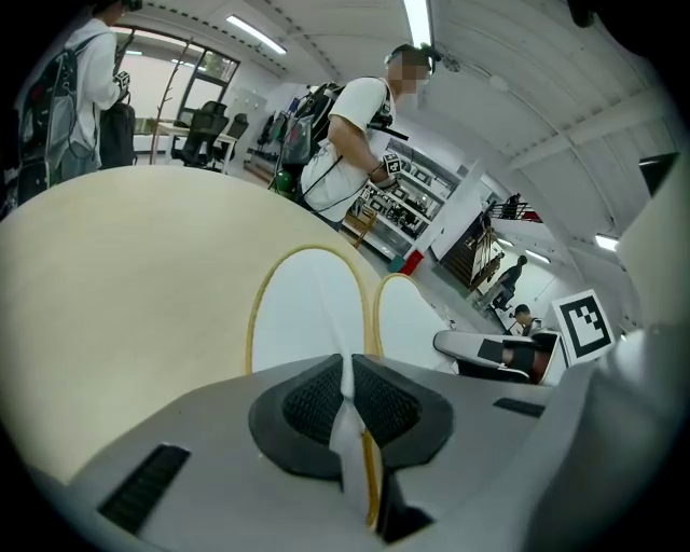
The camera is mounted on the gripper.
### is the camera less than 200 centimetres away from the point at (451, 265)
No

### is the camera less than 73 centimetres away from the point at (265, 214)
Yes

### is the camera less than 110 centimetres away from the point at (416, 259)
No

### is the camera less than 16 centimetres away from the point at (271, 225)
No

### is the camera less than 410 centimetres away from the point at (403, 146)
Yes

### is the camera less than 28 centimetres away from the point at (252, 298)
Yes

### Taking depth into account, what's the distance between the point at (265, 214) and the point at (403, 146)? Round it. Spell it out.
Two hundred eighty-four centimetres

